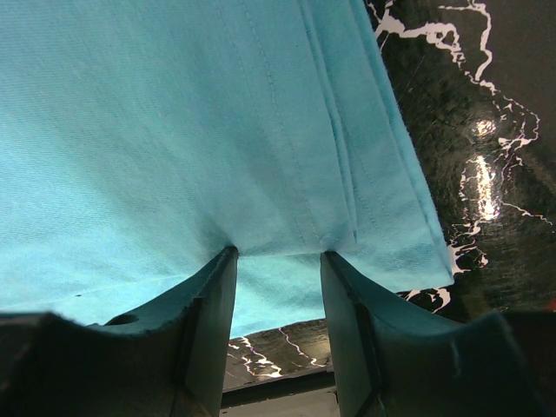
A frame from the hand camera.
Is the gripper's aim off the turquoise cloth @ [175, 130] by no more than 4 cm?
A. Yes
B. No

B

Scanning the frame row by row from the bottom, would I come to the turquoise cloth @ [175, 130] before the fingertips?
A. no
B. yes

A

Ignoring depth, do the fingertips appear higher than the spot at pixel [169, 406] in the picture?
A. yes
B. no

A

